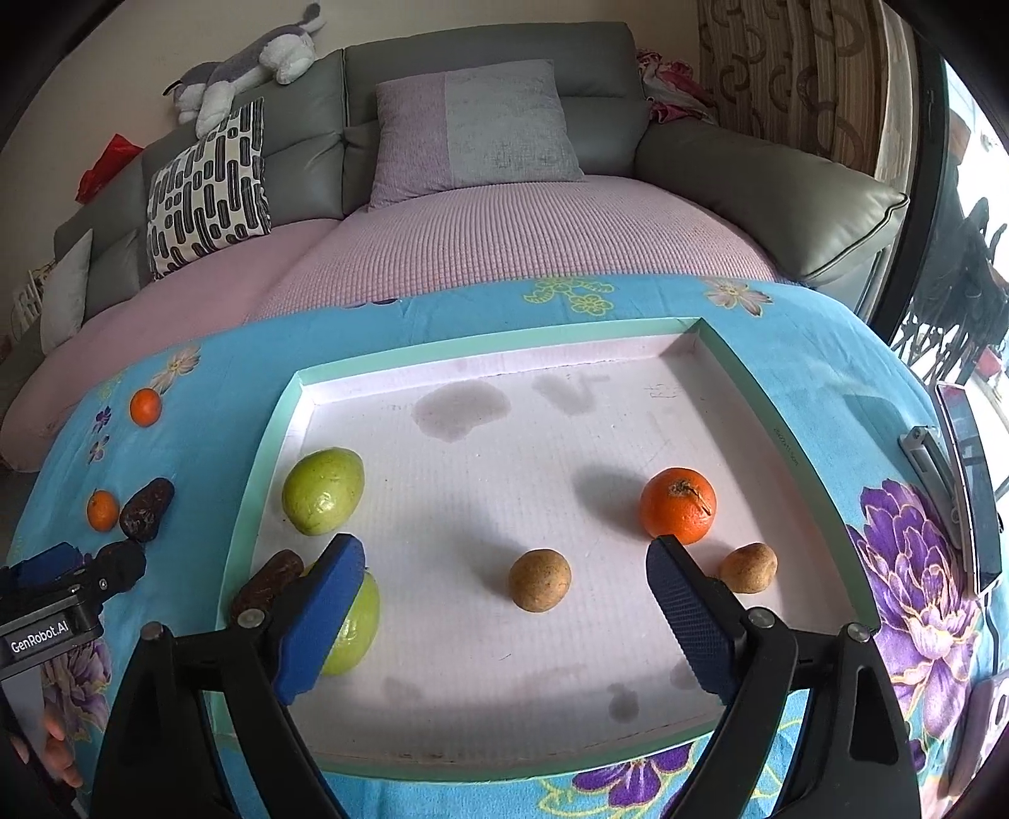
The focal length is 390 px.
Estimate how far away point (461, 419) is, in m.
0.225
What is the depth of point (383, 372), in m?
0.239
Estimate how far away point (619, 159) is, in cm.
68.3
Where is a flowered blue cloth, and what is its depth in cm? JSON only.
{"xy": [832, 379], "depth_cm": 22.2}
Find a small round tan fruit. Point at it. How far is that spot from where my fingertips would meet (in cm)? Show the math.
Where the fingertips would meet: pixel (505, 539), depth ≈ 12.9 cm
Small round tan fruit: pixel (541, 576), depth ≈ 13.7 cm
Forward = object depth − fingertip depth = 13.7 − 12.9 = 0.8 cm
Right of the fingertips ≈ 1.3 cm
Down from the fingertips ≈ 1.7 cm
Total distance = √(forward² + right² + down²) = √(0.8² + 1.3² + 1.7²) = 2.3 cm
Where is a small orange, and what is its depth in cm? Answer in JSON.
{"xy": [678, 504], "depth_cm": 14.5}
